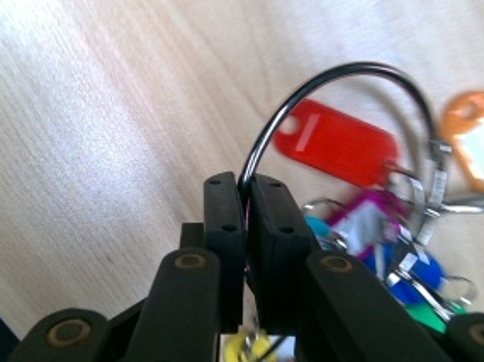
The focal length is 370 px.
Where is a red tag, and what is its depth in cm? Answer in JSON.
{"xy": [335, 143], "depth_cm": 13.5}
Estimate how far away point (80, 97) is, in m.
0.130
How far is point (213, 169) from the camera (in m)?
0.139
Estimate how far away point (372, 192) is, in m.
0.136
